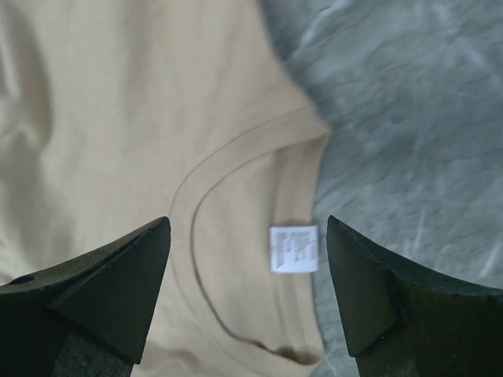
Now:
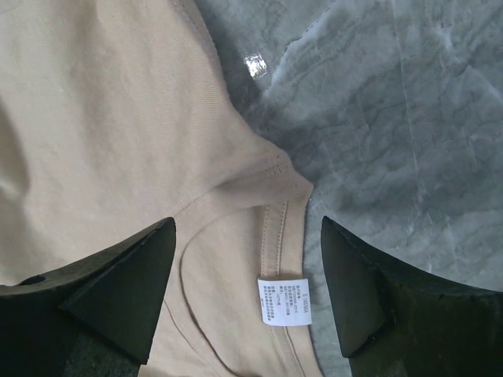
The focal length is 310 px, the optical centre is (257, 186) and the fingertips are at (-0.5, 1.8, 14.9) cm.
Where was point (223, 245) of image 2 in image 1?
[240, 194]
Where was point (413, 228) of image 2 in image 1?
[411, 176]
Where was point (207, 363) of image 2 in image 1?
[205, 328]
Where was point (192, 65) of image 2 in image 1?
[239, 22]
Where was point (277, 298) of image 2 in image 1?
[287, 244]
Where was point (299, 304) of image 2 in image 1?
[308, 250]
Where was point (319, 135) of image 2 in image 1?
[338, 90]
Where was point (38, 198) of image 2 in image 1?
[57, 149]
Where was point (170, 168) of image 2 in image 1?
[202, 118]
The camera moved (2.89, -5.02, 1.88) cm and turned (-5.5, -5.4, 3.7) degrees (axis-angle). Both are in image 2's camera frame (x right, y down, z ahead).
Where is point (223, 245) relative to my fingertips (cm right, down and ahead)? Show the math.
Match in image 1: (240, 194)
Lens distortion: small
Without the rotation = (240, 194) rotated by (5.5, 5.4, -3.7) degrees = (269, 164)
Parallax in y = 164 - 245 = -81 px
Pixels from centre = 164 - 186 = -22 px
Depth = (focal length * move down - pixels from centre * move ahead) / parallax = (310 * (-5.02) - (-22) * 1.88) / (-81) = (-1556.2 - (-41.36)) / (-81) = -1514.84 / (-81) = 18.7 cm
Right of the camera = (x - centre x) * depth / focal length = (223 - 257) * 18.7 / 310 = -2.1 cm
Down from the camera = (y - centre y) * depth / focal length = (245 - 186) * 18.7 / 310 = 3.6 cm
Offset = (right, down, depth) - fingertips = (-2.1, 3.6, 18.7) - (-0.5, 1.8, 14.9) = (-1.6, 1.8, 3.8) cm
Would closing now pinch that exact spot? no
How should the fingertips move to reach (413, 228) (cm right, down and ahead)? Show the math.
Match in image 1: (411, 176)
Lens distortion: small
Without the rotation = (411, 176) rotated by (5.5, 5.4, -3.7) degrees = (449, 133)
Parallax in y = 133 - 228 = -95 px
Pixels from centre = 133 - 186 = -53 px
Depth = (focal length * move down - pixels from centre * move ahead) / parallax = (310 * (-5.02) - (-53) * 1.88) / (-95) = (-1556.2 - (-99.64)) / (-95) = -1456.56 / (-95) = 15.3 cm
Right of the camera = (x - centre x) * depth / focal length = (413 - 257) * 15.3 / 310 = 7.7 cm
Down from the camera = (y - centre y) * depth / focal length = (228 - 186) * 15.3 / 310 = 2.1 cm
Offset = (right, down, depth) - fingertips = (7.7, 2.1, 15.3) - (-0.5, 1.8, 14.9) = (8.2, 0.3, 0.4) cm
Would closing now pinch that exact spot? no
